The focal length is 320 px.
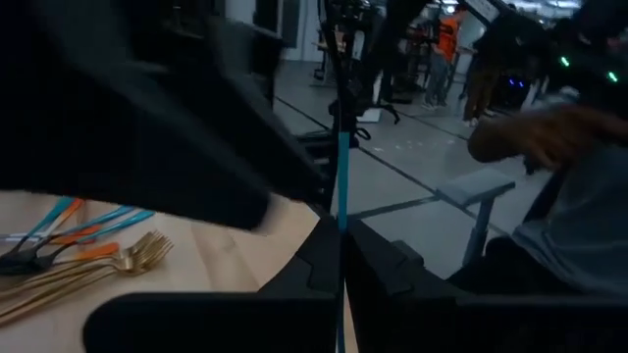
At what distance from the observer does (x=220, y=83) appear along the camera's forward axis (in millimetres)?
106

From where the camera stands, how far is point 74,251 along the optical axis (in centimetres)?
39.4

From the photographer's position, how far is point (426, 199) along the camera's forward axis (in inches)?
96.72

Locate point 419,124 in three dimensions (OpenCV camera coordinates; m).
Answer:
(1.446, -0.784, 4.443)

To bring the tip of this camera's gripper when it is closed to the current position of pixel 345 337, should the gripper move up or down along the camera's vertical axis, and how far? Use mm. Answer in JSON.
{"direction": "down", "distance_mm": 147}

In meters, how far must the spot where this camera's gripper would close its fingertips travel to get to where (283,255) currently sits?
0.343

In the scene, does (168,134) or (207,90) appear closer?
(168,134)

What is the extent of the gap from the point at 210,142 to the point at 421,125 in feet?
15.210

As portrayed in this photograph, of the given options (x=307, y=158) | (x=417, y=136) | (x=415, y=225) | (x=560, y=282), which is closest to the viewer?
(x=307, y=158)

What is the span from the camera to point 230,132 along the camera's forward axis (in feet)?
0.354

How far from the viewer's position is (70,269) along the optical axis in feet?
1.202

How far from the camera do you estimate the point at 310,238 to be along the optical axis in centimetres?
8.5

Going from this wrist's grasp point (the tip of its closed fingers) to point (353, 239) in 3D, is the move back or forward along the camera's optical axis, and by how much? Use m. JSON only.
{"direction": "back", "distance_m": 0.024}

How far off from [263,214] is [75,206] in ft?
1.751

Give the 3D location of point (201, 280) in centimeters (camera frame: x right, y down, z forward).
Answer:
(-13.7, 12.1, 38.0)

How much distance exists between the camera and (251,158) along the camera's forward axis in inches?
4.22

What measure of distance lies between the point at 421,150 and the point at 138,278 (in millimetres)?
3378

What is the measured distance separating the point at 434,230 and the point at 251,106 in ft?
7.071

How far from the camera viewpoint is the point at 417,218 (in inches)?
86.36

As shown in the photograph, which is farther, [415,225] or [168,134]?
[415,225]

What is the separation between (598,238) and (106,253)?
29.58 inches

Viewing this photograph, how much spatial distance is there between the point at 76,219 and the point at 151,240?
14.3 centimetres

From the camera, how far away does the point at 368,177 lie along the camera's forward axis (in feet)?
8.822

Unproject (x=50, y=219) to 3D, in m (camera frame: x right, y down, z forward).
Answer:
(-0.376, 0.055, 0.444)

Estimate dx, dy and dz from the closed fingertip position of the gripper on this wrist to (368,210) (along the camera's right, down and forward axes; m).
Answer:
(0.352, 0.192, 2.101)

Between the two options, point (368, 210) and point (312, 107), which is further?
point (312, 107)

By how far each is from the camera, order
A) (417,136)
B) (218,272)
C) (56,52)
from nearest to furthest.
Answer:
(56,52) → (218,272) → (417,136)
